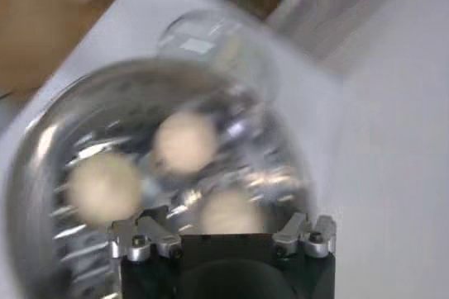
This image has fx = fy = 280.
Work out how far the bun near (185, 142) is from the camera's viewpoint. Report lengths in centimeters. 33.7 cm
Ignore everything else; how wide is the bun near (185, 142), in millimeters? 80 mm
